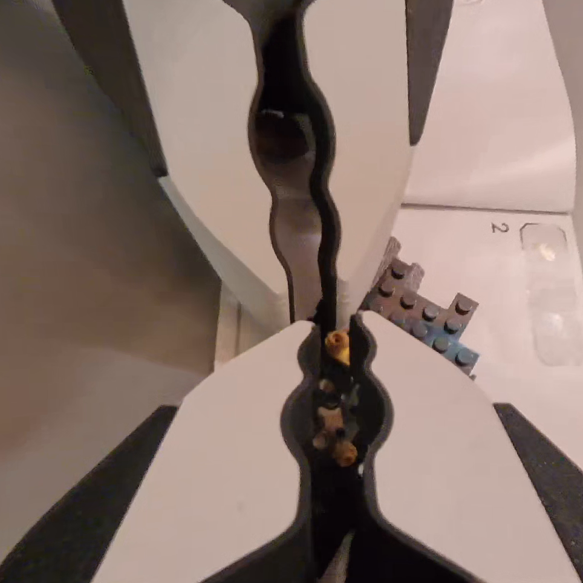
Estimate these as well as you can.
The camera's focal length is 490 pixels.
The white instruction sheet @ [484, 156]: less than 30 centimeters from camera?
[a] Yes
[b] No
a
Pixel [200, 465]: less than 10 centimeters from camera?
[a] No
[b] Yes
b
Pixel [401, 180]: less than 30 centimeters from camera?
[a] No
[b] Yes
b
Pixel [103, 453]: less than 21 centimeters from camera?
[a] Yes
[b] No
a
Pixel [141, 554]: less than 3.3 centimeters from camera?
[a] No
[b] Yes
a
